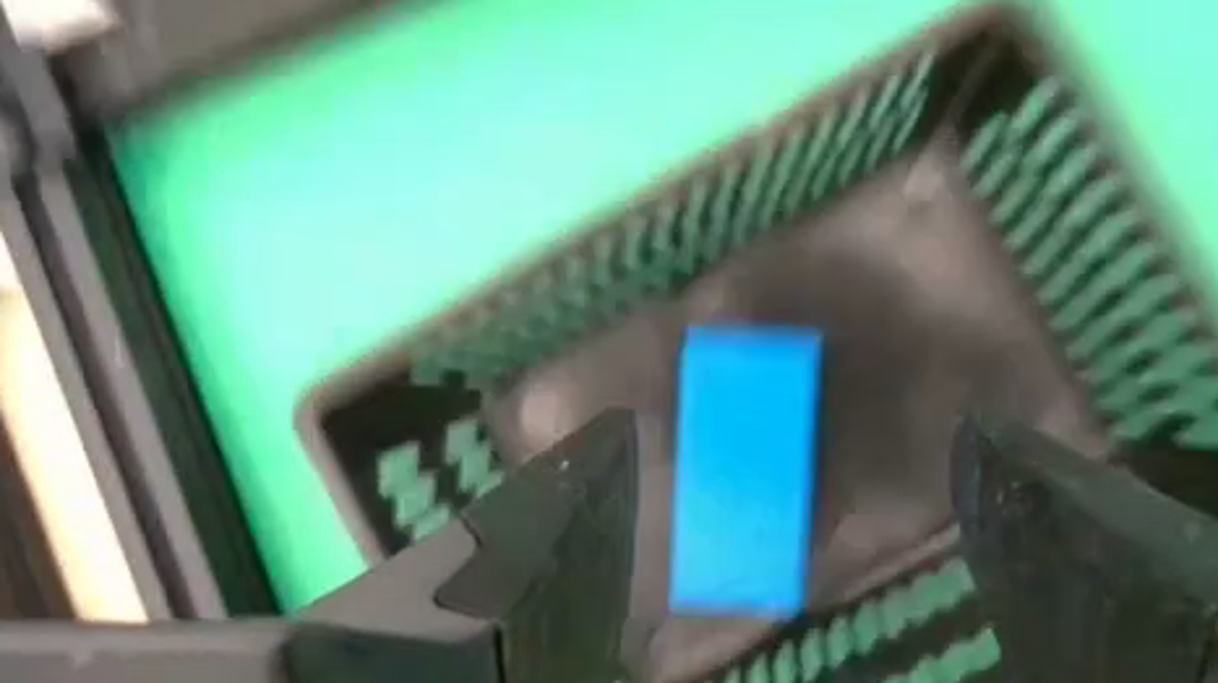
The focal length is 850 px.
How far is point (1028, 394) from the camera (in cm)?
19.4
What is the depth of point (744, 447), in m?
0.18
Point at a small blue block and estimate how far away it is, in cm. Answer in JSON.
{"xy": [747, 363], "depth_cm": 17.8}
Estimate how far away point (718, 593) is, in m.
0.18
